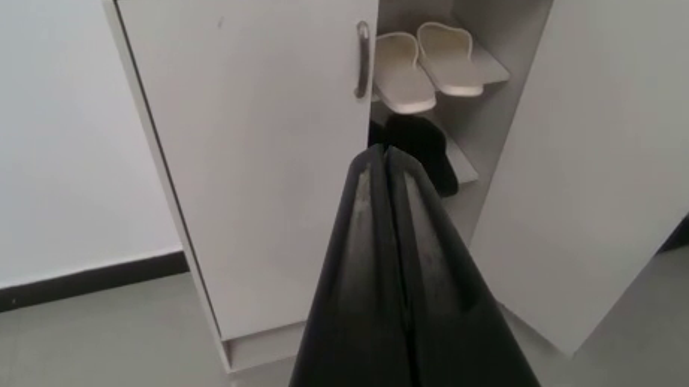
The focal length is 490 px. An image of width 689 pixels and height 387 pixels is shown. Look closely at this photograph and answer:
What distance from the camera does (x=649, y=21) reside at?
51.2 cm

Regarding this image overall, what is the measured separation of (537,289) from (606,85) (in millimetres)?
402

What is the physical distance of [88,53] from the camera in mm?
692

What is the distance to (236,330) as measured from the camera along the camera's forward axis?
2.680ft

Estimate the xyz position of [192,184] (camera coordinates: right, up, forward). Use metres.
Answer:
(-0.172, 0.010, 0.555)

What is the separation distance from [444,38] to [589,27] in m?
0.20

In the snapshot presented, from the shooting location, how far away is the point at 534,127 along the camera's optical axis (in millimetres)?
686

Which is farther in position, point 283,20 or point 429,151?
point 429,151

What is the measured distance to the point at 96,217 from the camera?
0.91m

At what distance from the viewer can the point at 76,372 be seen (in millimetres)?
933

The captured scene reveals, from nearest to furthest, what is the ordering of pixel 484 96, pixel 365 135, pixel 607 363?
pixel 365 135
pixel 484 96
pixel 607 363

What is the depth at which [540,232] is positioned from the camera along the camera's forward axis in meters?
0.78

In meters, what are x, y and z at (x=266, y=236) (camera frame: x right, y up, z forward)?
(-0.105, -0.058, 0.668)

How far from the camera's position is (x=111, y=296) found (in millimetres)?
1029

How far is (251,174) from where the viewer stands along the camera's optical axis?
57.7 cm

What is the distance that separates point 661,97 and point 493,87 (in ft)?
0.80

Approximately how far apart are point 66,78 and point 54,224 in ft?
1.04

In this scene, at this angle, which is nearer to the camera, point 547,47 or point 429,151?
point 547,47

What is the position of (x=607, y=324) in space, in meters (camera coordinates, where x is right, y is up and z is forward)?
(0.569, -0.284, 1.062)

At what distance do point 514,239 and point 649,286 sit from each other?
52.8cm

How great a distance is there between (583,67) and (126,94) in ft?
2.12

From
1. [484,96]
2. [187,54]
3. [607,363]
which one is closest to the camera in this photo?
[187,54]

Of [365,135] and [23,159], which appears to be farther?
[23,159]
